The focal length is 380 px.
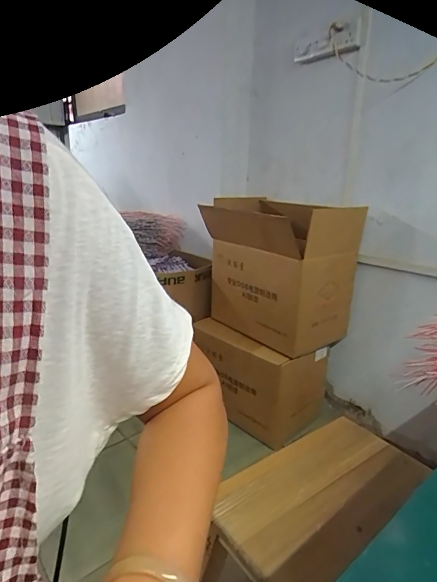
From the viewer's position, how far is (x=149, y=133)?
1.814 meters

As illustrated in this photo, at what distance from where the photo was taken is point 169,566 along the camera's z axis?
0.728 ft

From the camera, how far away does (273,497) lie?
1.923 ft

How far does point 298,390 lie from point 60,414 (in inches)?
50.80

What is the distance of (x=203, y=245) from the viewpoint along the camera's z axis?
1630 millimetres

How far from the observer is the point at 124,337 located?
27.9 cm

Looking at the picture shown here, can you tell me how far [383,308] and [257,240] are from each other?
1.676ft

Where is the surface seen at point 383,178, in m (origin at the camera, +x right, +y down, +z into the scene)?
(0.549, -0.376, 1.273)

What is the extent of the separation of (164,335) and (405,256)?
1111mm

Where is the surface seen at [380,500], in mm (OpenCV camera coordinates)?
(244, 316, 574)

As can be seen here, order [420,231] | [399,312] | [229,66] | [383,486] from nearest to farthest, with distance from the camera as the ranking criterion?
[383,486] → [420,231] → [399,312] → [229,66]

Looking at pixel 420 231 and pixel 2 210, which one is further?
pixel 420 231

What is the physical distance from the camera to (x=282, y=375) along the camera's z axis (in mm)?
1431

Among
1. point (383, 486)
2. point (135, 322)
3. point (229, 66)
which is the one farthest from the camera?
point (229, 66)

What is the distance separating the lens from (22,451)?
20.9cm

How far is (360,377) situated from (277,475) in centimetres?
96.8

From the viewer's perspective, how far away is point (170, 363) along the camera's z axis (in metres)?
0.306

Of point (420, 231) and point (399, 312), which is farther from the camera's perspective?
point (399, 312)

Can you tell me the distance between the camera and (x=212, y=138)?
1.680m

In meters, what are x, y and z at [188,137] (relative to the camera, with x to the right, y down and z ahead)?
(-0.139, -0.701, 1.743)

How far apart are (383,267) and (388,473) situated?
0.823 m

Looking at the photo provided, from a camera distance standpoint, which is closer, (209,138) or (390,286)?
(390,286)

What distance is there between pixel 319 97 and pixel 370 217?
1.656ft
